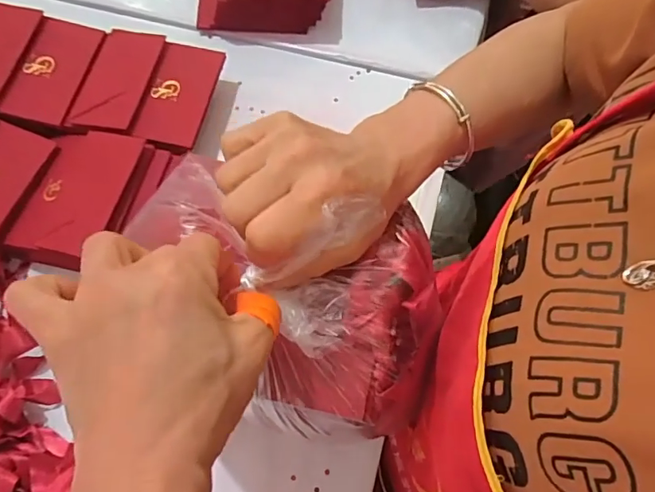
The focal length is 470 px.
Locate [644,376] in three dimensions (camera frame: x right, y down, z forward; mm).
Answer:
(101, 42, 143)

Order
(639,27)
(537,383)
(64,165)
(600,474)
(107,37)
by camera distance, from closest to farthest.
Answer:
(600,474), (537,383), (639,27), (64,165), (107,37)

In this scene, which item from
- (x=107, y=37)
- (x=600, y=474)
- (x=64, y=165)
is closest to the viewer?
(x=600, y=474)

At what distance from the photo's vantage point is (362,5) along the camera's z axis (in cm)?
66.3

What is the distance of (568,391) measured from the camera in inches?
6.17

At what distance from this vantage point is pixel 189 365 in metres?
0.165

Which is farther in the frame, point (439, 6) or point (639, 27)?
point (439, 6)

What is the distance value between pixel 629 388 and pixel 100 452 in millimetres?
171

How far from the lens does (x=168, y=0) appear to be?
0.674 m

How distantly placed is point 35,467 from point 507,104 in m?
0.512

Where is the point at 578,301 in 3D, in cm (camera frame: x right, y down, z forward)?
(9.6, 2.1, 17.3)

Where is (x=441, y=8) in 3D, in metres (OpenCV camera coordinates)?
(0.156, -0.320, 0.653)

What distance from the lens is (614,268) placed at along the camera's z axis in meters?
0.171

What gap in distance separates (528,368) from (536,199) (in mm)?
77

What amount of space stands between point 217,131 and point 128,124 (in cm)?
10.7

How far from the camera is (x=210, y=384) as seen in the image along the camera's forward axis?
0.166 m

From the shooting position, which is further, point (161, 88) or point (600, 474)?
point (161, 88)

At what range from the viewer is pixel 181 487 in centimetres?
14.8

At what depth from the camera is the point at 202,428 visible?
16.0cm

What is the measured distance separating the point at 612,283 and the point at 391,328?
10.5cm

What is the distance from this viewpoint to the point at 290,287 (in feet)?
0.789

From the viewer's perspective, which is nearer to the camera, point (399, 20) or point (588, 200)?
point (588, 200)

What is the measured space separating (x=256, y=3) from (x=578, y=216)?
53.8 cm
